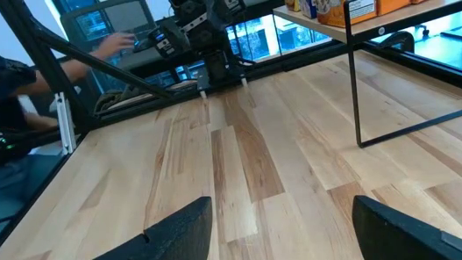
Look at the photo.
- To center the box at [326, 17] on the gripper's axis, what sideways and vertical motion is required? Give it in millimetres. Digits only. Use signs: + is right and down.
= [75, -98]
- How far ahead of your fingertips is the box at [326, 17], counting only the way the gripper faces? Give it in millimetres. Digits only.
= 306
